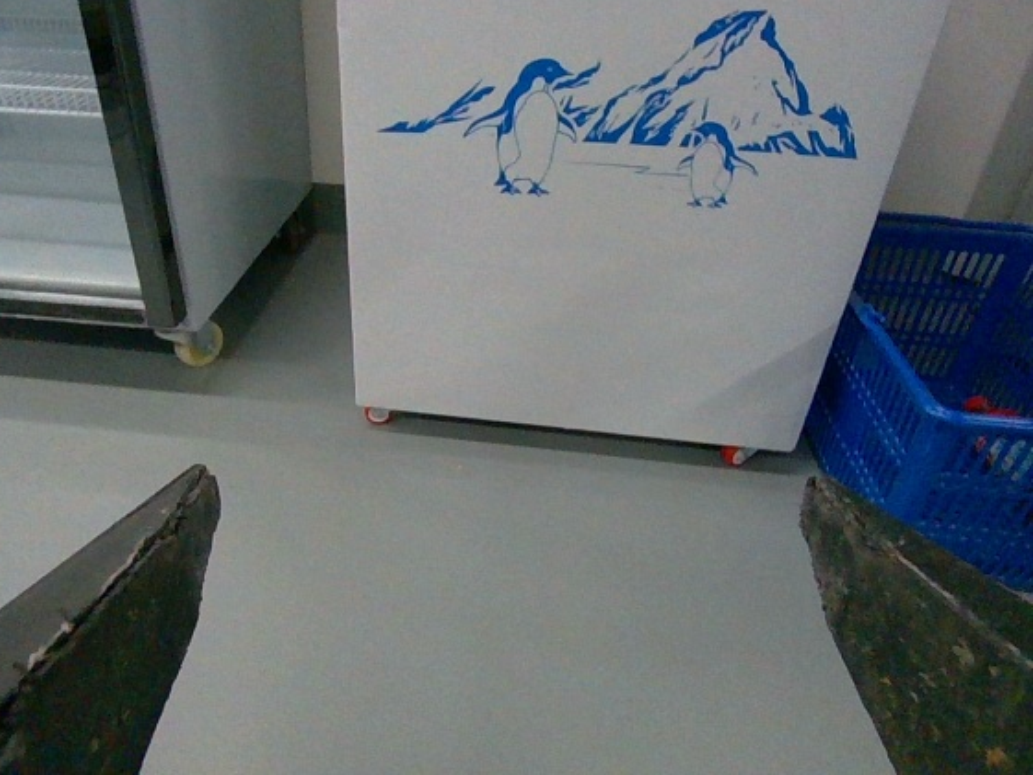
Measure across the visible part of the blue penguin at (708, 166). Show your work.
True span: about 6.2 cm
Endpoints: (687, 138), (726, 191)
Span in pixels = sqrt((726 - 687)^2 + (191 - 138)^2) = 66 px
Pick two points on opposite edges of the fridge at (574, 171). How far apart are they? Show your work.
True span: about 49.4 cm
Endpoints: (347, 171), (890, 171)
Span in pixels = 890 - 347 = 543 px
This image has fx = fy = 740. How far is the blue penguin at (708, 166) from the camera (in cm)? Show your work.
Distance = focal length * true span / span in pixels = 740 * 6.2 / 66 = 69.5 cm
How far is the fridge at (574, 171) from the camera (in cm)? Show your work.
Distance = focal length * true span / span in pixels = 740 * 49.4 / 543 = 67.3 cm
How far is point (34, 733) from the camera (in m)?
0.063
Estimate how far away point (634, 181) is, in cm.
68.7
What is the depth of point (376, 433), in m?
0.884
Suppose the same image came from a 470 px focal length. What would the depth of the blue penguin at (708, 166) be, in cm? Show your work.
Distance = focal length * true span / span in pixels = 470 * 6.2 / 66 = 44.2 cm
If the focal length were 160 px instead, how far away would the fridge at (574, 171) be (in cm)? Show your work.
Distance = focal length * true span / span in pixels = 160 * 49.4 / 543 = 14.6 cm
